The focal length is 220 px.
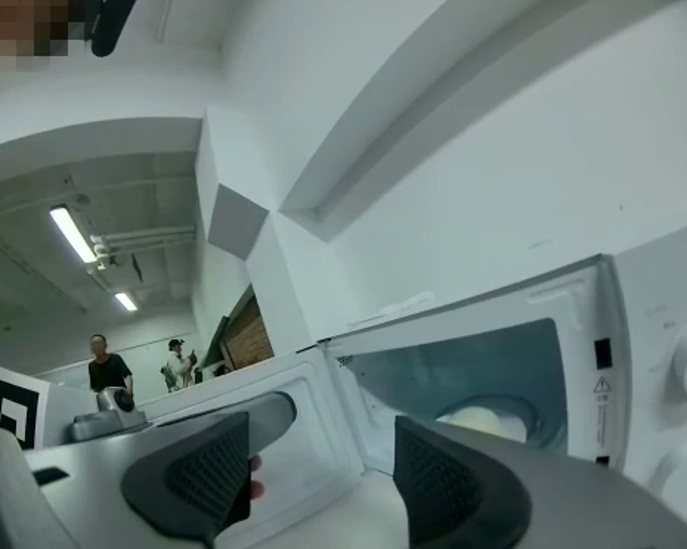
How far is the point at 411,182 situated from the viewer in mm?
574

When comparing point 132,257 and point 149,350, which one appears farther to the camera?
point 149,350

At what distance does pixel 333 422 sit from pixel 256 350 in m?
1.695

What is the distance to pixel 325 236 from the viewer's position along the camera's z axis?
0.854 metres

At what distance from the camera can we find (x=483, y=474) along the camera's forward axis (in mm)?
37

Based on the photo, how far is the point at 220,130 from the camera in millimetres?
805

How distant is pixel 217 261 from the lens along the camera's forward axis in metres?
1.815

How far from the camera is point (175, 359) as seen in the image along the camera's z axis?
3.100 metres

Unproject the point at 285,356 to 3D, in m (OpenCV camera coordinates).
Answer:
(-0.082, 0.117, 0.298)

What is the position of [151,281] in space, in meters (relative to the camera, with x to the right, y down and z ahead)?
(-3.898, -0.001, 3.663)

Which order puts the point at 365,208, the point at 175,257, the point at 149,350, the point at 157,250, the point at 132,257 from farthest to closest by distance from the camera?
the point at 149,350
the point at 175,257
the point at 157,250
the point at 132,257
the point at 365,208

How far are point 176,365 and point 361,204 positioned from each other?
4167 millimetres

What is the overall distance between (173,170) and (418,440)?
2.968 meters

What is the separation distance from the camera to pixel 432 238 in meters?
0.552

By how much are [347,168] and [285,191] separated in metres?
0.216

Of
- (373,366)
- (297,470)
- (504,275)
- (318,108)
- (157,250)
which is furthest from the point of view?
(157,250)

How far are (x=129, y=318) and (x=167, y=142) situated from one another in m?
5.327

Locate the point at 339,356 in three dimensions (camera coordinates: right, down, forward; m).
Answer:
(-0.006, 0.123, 0.321)

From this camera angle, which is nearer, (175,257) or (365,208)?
(365,208)

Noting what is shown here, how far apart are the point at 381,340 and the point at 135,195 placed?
327.8 cm

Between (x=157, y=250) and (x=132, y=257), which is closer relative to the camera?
(x=132, y=257)

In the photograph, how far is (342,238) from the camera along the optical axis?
0.798 m

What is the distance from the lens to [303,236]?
80.3 centimetres
